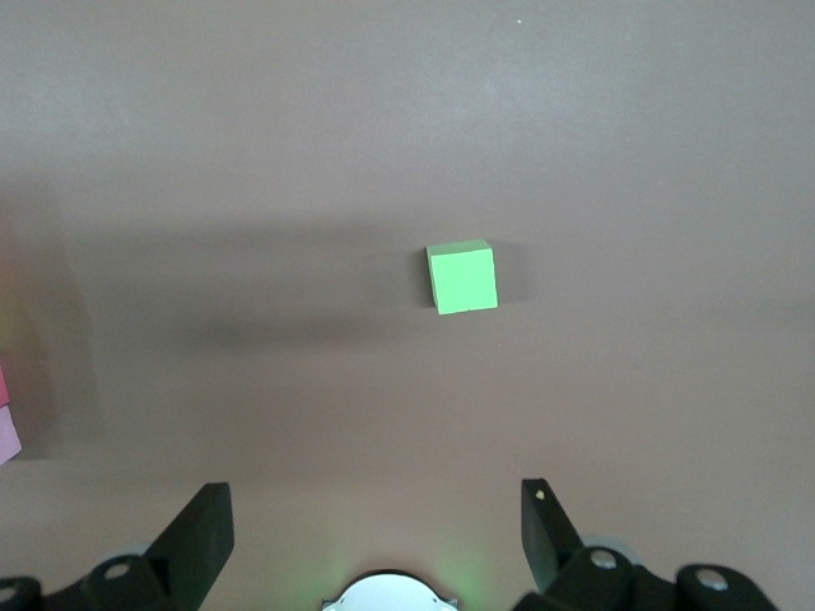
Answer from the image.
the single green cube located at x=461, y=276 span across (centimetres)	6.1
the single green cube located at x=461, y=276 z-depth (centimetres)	47.8
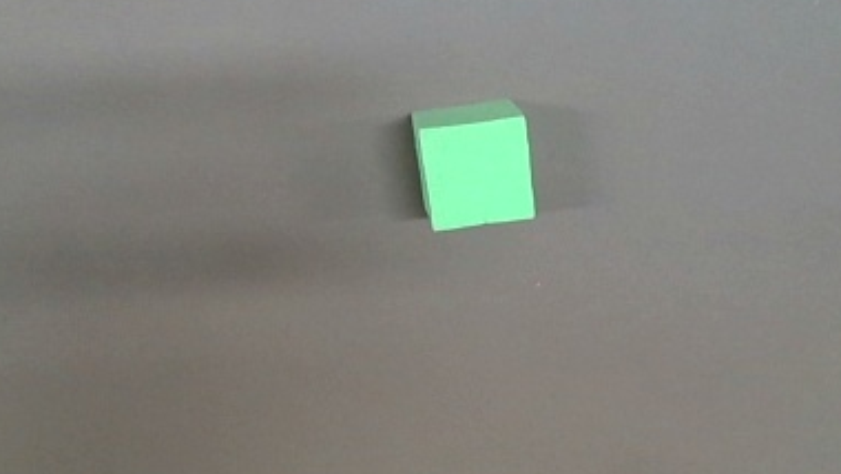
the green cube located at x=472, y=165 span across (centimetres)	6.2
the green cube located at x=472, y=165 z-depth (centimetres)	47.8
